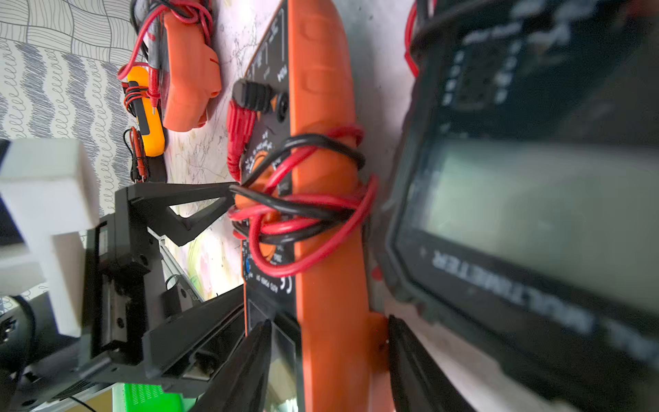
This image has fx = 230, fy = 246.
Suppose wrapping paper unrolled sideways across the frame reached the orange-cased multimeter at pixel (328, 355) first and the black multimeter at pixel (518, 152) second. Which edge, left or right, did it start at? Left
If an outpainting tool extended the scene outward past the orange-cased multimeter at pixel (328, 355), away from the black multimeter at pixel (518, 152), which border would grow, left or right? Left
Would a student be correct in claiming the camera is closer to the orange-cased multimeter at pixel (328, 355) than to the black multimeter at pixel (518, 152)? No
